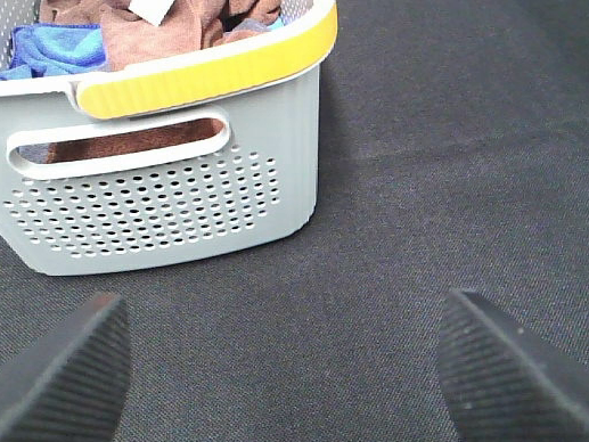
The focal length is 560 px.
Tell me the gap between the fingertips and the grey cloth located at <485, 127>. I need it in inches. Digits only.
16.8
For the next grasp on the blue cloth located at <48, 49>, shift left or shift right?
left
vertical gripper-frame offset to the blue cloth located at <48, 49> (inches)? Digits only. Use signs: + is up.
+0.4
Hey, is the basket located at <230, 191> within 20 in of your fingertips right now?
yep
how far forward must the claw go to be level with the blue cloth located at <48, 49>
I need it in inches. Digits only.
15.3
